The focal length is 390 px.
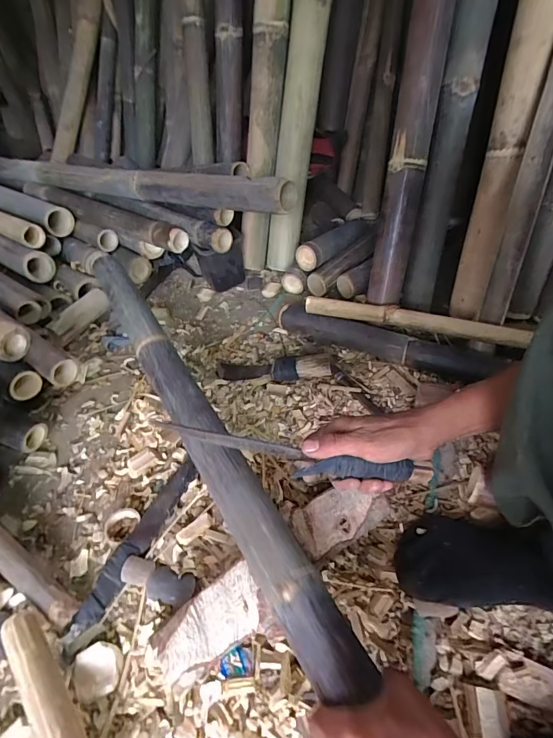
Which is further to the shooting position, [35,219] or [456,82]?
[35,219]

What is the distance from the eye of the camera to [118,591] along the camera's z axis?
1.675 ft

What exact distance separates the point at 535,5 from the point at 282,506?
83.6 centimetres

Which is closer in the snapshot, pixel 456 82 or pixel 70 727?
pixel 70 727

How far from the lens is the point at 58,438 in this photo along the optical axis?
2.291 ft

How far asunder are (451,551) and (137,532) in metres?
0.426

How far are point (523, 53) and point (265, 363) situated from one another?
65.6 cm

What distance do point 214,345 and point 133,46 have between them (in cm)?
118.4

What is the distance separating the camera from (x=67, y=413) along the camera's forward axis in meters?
0.743

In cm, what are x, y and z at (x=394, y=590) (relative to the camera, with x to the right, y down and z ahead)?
(14.7, 27.8, 48.2)

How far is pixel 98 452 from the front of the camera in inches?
26.74

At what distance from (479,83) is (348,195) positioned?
478mm

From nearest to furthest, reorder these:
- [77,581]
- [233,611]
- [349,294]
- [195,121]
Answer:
1. [233,611]
2. [77,581]
3. [349,294]
4. [195,121]

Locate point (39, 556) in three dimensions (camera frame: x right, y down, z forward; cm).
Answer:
(-34.7, 27.4, 56.2)

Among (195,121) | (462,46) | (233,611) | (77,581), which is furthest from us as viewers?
(195,121)

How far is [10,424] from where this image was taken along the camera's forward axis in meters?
0.644

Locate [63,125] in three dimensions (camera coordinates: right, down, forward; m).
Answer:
(-0.815, -0.933, 1.474)

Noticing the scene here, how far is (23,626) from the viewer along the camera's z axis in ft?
1.498

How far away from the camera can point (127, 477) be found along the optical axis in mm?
637

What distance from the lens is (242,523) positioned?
0.447m

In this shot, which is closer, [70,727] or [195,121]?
[70,727]

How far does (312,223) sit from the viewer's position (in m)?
1.078

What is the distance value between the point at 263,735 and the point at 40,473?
0.501 m
